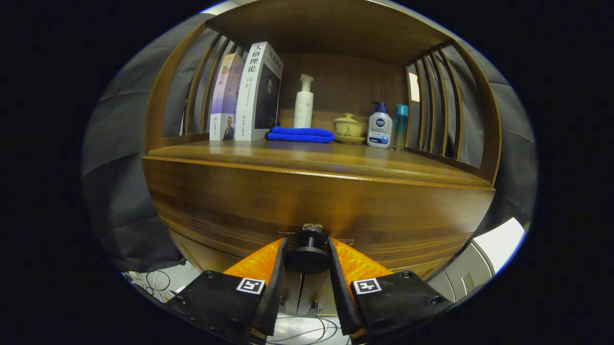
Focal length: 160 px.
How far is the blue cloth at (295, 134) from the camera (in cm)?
32.7
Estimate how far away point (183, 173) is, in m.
0.135
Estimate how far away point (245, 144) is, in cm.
21.9
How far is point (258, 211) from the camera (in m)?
0.142
